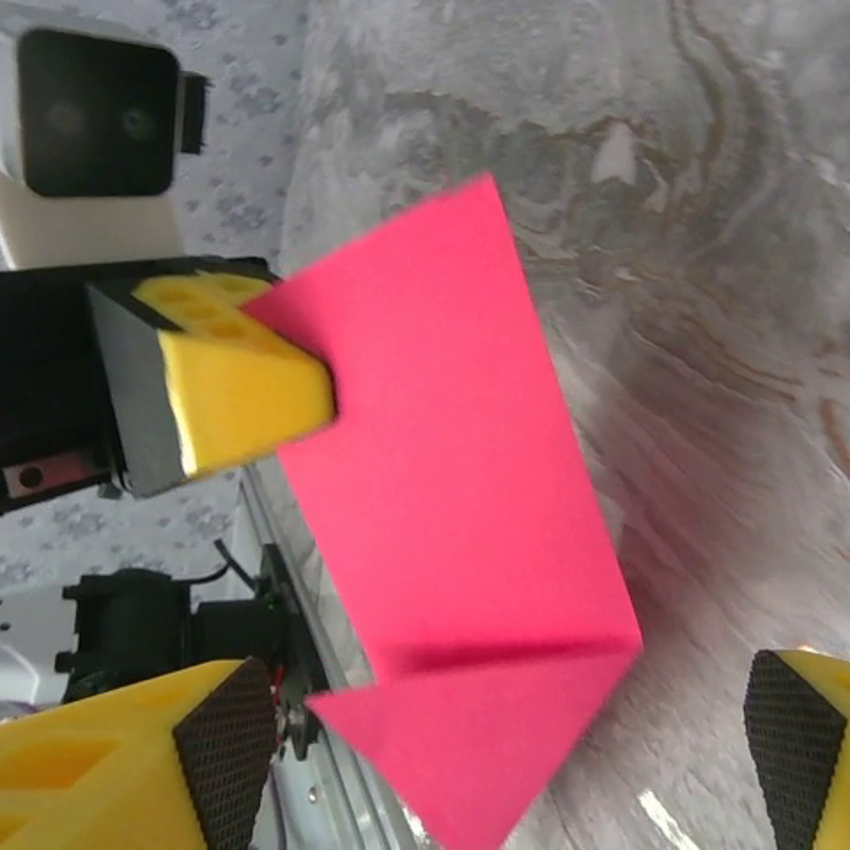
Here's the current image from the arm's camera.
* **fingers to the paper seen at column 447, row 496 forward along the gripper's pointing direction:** 6 centimetres
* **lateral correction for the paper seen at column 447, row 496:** left
